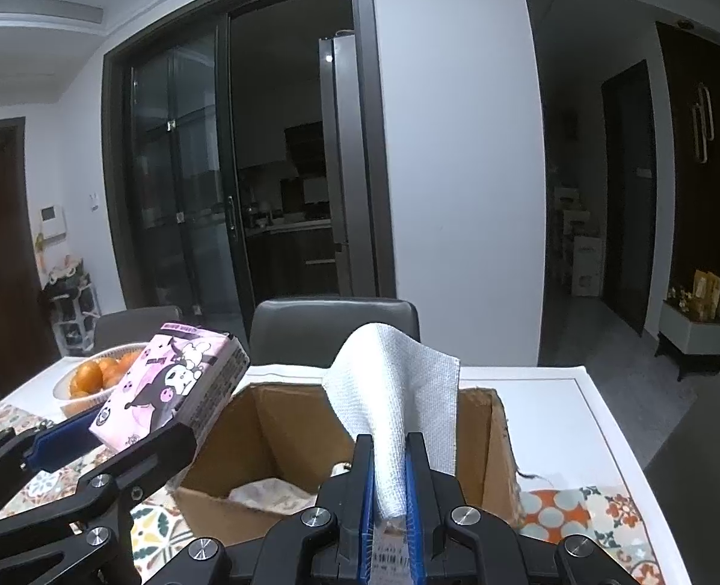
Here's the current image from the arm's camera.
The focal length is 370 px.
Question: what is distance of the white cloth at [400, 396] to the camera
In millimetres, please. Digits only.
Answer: 132

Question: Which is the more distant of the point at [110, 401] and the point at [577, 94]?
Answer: point at [577, 94]

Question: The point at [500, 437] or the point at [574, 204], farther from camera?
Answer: point at [574, 204]

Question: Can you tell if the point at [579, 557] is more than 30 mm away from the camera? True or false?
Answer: true

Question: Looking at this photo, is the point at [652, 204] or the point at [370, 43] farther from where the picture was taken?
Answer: point at [652, 204]

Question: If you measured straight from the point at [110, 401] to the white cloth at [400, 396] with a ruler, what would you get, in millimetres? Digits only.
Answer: 135

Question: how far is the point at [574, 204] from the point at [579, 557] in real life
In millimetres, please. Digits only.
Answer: 3930

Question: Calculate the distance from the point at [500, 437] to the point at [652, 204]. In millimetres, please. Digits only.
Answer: 2713

